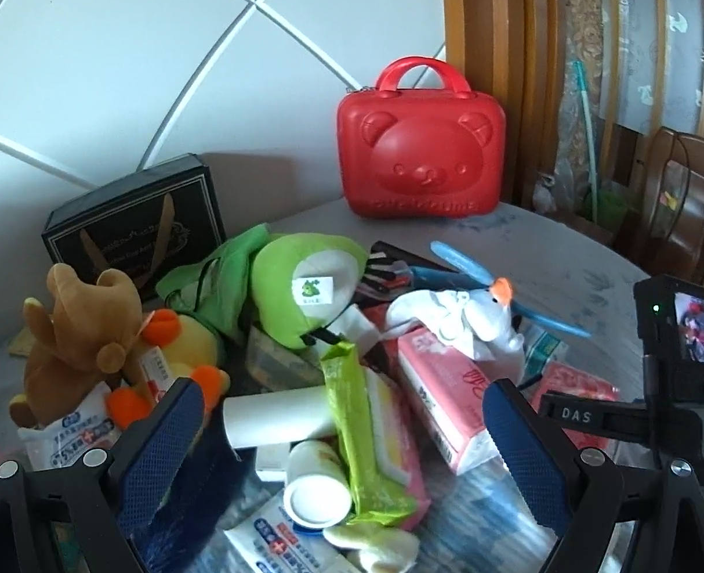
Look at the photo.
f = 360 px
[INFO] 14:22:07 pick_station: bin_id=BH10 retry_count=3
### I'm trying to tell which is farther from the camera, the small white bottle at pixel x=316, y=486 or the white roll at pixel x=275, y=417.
the white roll

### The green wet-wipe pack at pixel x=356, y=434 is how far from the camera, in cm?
approximately 23.7 centimeters

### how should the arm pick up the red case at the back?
Grasp it by the top handle and lift it straight up.

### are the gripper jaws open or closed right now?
Open, nothing between the pads

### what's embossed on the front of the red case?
A bear face

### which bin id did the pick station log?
The logged bin id is BH10.

